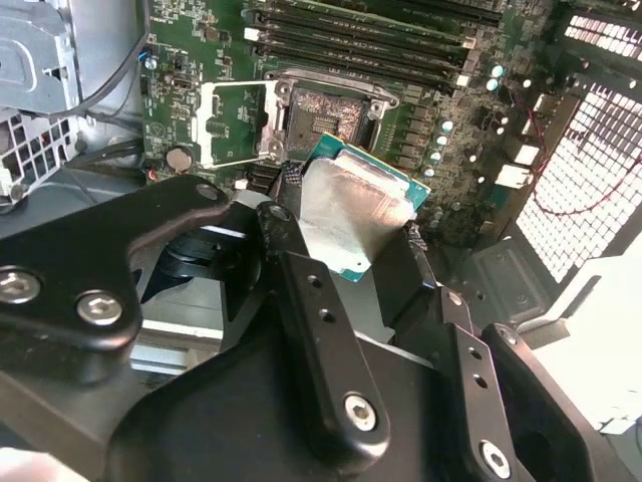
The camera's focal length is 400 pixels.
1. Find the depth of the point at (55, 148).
The camera is 31.1 cm from the point at (55, 148).
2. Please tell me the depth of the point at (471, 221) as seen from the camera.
Depth: 36.1 cm.
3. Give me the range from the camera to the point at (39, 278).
Maybe 6.0 cm.
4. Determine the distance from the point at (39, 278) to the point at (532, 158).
The distance is about 31.8 cm.
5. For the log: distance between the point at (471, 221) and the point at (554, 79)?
Approximately 12.9 cm.
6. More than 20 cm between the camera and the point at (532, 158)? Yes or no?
yes
